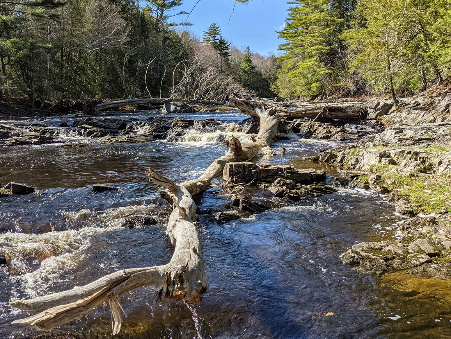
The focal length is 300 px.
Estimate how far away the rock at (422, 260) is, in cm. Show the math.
Endpoints: (410, 262), (430, 257)
Physical size ≈ 23.6 cm
Size in the image = √((430 - 410)² + (262 - 257)²) = 21 px
Distance = focal length · physical size / size in the image = 300 · 23.6 / 21 = 337.1 cm
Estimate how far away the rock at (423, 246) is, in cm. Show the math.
Endpoints: (408, 246), (439, 252)
Physical size ≈ 38.6 cm
Size in the image = √((439 - 408)² + (252 - 246)²) = 32 px
Distance = focal length · physical size / size in the image = 300 · 38.6 / 32 = 361.9 cm
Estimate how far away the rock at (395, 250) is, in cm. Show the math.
Endpoints: (383, 249), (404, 249)
Physical size ≈ 25.9 cm
Size in the image = 404 - 383 = 21 px
Distance = focal length · physical size / size in the image = 300 · 25.9 / 21 = 370.0 cm
